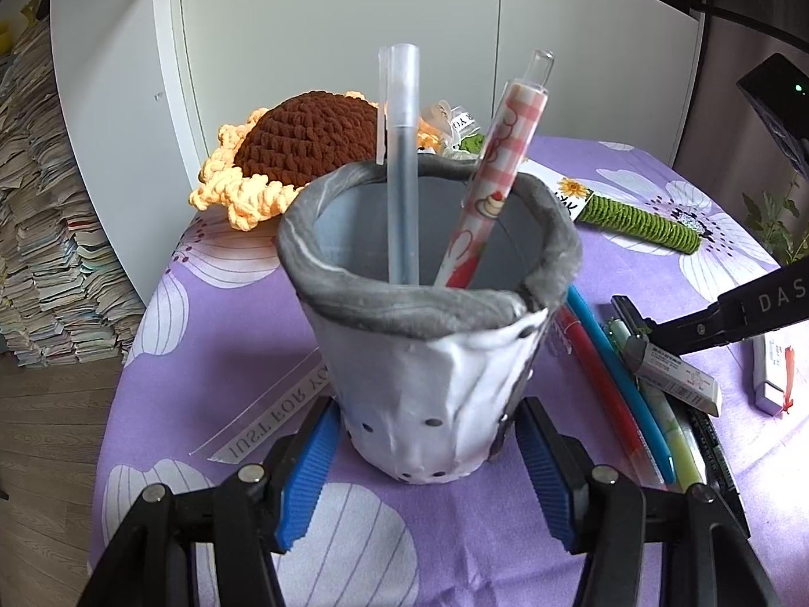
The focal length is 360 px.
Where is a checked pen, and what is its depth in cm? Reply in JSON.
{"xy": [497, 184], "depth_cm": 8.9}
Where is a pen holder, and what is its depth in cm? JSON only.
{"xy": [430, 306], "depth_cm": 5.9}
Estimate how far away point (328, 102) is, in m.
0.229
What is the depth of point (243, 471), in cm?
7.3
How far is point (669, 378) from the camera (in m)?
0.139
